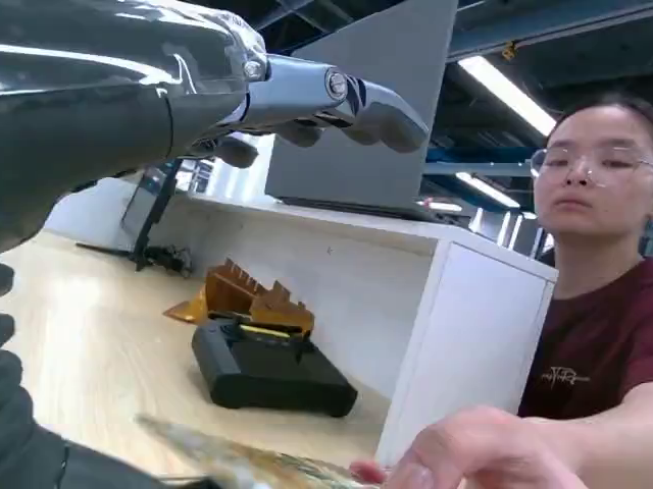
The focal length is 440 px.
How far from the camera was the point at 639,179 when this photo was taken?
2.011ft

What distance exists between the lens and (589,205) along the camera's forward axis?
2.073ft

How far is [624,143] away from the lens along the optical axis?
613mm

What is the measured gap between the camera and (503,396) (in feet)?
1.711

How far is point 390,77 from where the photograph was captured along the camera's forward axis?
559 mm

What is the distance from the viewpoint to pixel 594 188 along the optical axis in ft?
2.054

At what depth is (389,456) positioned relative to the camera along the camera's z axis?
453 mm

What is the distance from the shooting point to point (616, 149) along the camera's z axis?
61.5 cm
